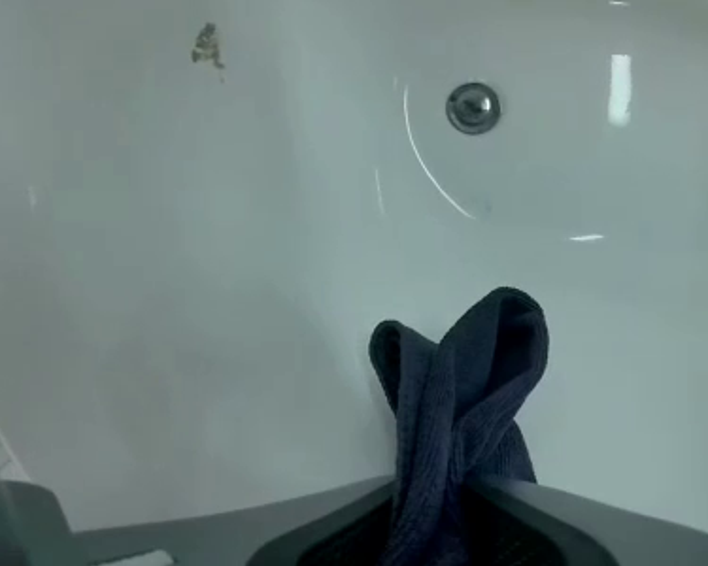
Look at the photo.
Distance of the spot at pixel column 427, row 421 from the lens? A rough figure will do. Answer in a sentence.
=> In this image, the depth of the spot at pixel column 427, row 421 is roughly 9 centimetres.
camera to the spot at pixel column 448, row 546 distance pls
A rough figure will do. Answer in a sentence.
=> Relative to the camera, the spot at pixel column 448, row 546 sits at a depth of 6 centimetres.
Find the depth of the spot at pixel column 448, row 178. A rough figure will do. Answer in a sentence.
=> The range from the camera to the spot at pixel column 448, row 178 is 33 centimetres.
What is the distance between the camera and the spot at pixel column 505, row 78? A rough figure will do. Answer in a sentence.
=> The camera's distance to the spot at pixel column 505, row 78 comes out to 29 centimetres.
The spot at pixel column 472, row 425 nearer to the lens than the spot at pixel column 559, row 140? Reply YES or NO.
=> YES
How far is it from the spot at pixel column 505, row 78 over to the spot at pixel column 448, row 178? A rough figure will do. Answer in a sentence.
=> In the real scene, the spot at pixel column 505, row 78 and the spot at pixel column 448, row 178 are separated by 15 centimetres, point to point.
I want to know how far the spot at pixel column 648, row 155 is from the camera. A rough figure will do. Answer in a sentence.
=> Measured from the camera, the spot at pixel column 648, row 155 is 23 centimetres away.
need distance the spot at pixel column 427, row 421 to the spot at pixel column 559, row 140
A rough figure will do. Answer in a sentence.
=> The spot at pixel column 427, row 421 and the spot at pixel column 559, row 140 are 37 centimetres apart.
